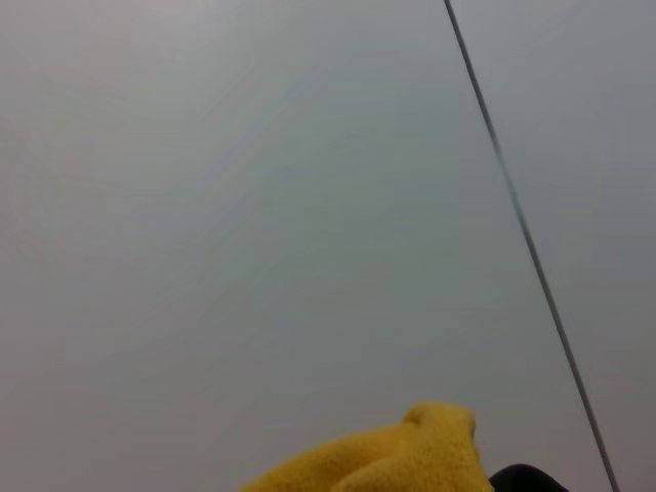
- I'd like the distance from the camera to the spot at (63,421).
[a] 44.5 cm [b] 21.9 cm
- a
- How far does the plain grey wall at (257,205) lie from the point of view of this shot?
[a] 48.8 cm [b] 79.8 cm
- a
- Depth of the spot at (575,317) from the viewer?
[a] 26.3 cm [b] 47.4 cm [c] 85.4 cm [d] 154.0 cm
- b
